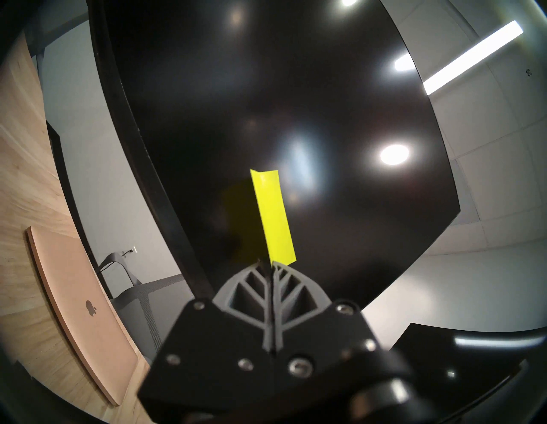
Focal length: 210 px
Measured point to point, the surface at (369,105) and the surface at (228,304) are 22.4cm apart.
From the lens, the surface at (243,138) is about 15.6cm away.
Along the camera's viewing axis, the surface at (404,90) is 22.7cm out.
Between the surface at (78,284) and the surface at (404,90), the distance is 59.6cm.
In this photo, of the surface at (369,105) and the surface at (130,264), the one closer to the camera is the surface at (369,105).
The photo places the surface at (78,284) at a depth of 31.5cm.
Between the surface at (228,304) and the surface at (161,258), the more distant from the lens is the surface at (161,258).
